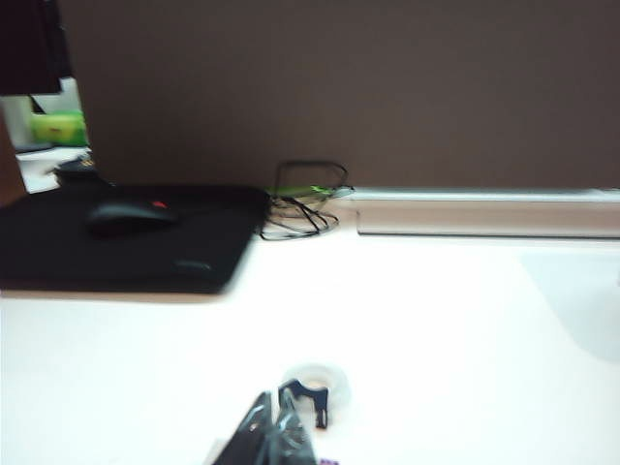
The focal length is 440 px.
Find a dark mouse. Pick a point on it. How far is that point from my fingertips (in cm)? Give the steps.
Where the fingertips would meet: at (275, 410), depth ≈ 9.5 cm
Dark mouse: at (114, 218), depth ≈ 52.1 cm
Ahead = object depth − fingertip depth = 52.1 − 9.5 = 42.6 cm
Right of the fingertips ≈ -23.1 cm
Down from the fingertips ≈ -5.6 cm
Straight-line distance = √(ahead² + right² + down²) = √(42.6² + (-23.1)² + (-5.6)²) = 48.8 cm
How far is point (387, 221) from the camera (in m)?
0.608
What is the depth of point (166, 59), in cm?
61.1
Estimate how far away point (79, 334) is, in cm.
39.3
